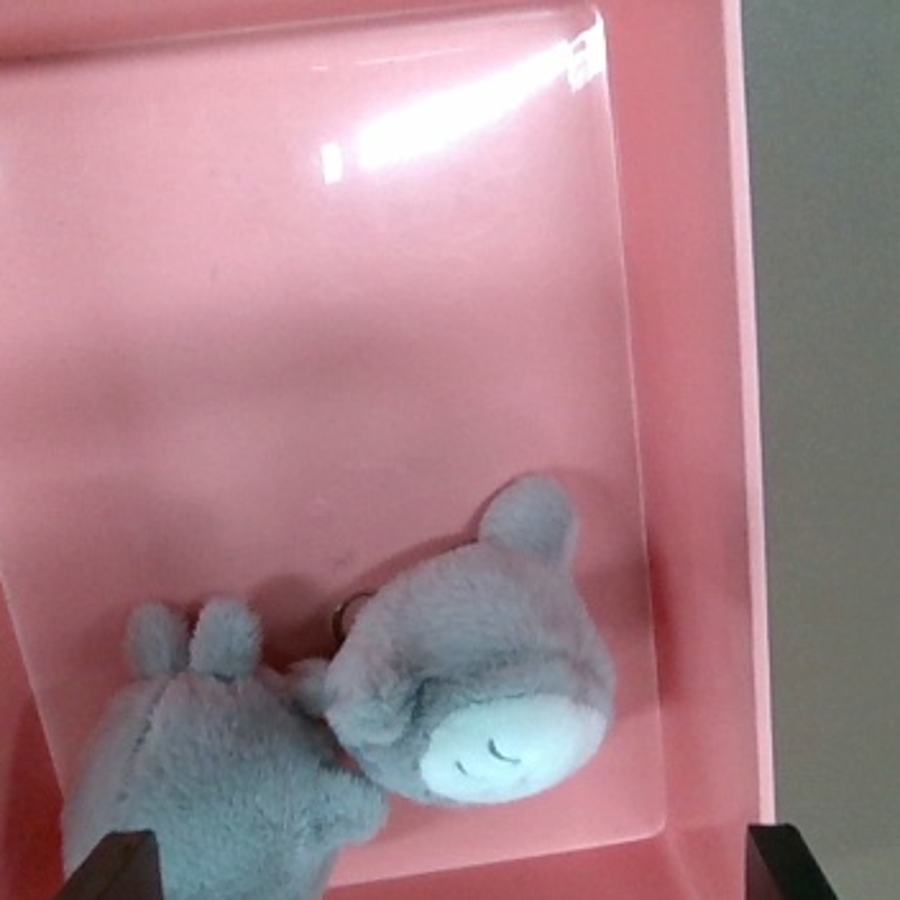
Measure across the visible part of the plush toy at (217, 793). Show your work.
True size ≈ 8.9 cm
Endpoints: (112, 701), (324, 887)
Apparent size = √((324 − 112)² + (887 − 701)²) = 282 px
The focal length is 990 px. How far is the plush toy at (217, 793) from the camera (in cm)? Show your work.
Depth = focal length × true size ÷ apparent size = 990 × 8.9 ÷ 282 = 31.2 cm
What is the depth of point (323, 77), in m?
0.291
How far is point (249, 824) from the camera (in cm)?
29.4
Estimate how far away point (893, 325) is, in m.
0.329
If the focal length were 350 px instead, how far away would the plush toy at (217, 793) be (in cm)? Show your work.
Depth = focal length × true size ÷ apparent size = 350 × 8.9 ÷ 282 = 11.0 cm
